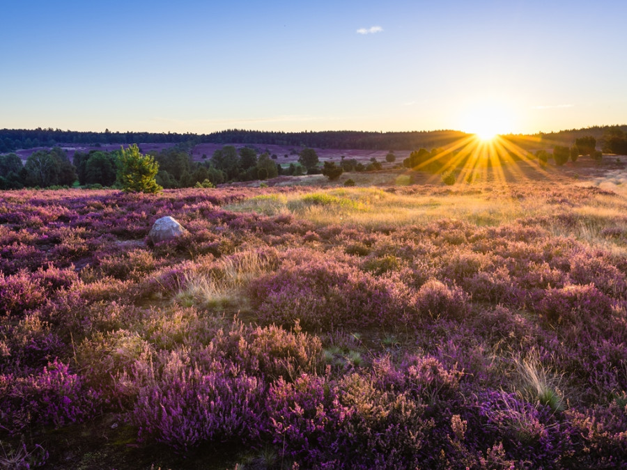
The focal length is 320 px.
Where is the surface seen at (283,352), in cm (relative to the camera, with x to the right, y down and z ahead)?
(-32, 127, 346)

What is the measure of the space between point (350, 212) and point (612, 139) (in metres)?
90.1

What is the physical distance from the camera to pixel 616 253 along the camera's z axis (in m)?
6.73

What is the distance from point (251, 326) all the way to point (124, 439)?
1.65 m

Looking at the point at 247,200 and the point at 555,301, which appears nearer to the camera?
the point at 555,301

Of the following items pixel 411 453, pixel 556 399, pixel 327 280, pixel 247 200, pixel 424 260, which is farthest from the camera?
pixel 247 200

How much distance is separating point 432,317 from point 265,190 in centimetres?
2537

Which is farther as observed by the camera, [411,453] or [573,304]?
[573,304]

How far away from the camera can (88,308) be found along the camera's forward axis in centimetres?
442

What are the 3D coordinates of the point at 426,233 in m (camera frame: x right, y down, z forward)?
(3.43, -0.04, 9.77)

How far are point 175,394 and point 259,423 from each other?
75cm

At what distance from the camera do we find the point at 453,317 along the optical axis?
14.8ft

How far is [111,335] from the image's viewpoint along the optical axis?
12.6 ft

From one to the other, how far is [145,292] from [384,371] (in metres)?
4.37

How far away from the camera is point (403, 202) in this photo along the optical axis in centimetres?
2011

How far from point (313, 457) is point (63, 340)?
11.4 ft

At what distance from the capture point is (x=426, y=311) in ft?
15.2

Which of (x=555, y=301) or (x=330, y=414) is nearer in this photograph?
(x=330, y=414)

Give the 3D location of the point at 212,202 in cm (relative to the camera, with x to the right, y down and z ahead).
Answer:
(-568, -185, 1809)

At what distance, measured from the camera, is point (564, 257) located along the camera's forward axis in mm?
6488

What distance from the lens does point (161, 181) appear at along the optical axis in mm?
67312

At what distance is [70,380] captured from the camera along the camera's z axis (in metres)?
2.90

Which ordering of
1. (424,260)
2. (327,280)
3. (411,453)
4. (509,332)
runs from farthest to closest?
1. (424,260)
2. (327,280)
3. (509,332)
4. (411,453)
